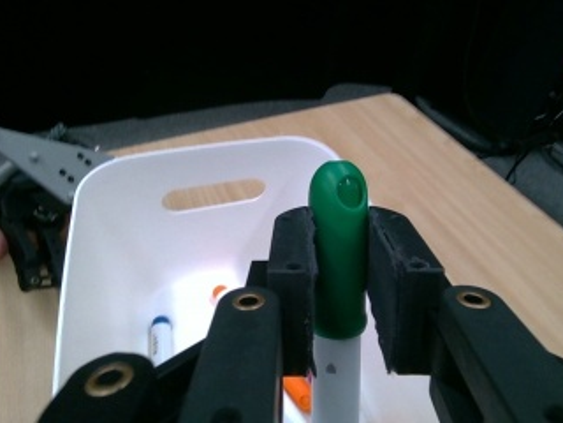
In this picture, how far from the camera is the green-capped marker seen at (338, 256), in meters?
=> Approx. 0.098m.
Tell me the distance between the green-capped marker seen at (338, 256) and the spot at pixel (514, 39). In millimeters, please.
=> Approx. 1597mm.
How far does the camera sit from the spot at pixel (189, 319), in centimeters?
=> Approx. 34.0cm.
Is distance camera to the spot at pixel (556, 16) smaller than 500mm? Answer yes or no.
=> No.
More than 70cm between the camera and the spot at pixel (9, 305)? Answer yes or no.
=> No.
